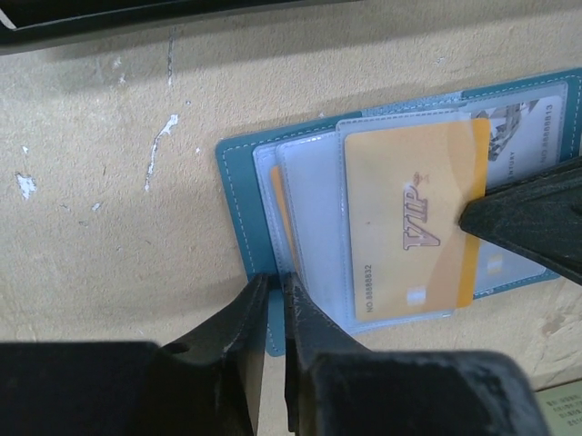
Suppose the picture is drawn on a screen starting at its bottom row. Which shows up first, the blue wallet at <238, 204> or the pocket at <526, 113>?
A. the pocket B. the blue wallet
B
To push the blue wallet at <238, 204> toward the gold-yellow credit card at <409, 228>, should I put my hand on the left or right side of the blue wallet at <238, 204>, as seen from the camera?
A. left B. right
A
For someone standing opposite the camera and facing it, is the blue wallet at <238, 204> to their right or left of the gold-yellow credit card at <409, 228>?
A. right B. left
A
